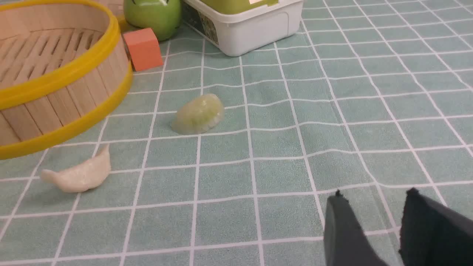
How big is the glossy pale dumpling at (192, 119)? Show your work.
Actual size ≈ 5.4 cm
Edge pixels: (174, 130), (221, 102)
Size in the image = sqrt((221 - 174)^2 + (130 - 102)^2) = 55 px
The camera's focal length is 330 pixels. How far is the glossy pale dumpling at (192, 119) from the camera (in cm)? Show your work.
Distance = focal length * actual size / size in the image = 330 * 5.4 / 55 = 32.4 cm
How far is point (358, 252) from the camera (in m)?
0.083
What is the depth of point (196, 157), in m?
0.300
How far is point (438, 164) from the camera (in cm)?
27.9
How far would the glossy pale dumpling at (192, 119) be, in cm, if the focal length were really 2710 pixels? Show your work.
Distance = focal length * actual size / size in the image = 2710 * 5.4 / 55 = 266.1 cm
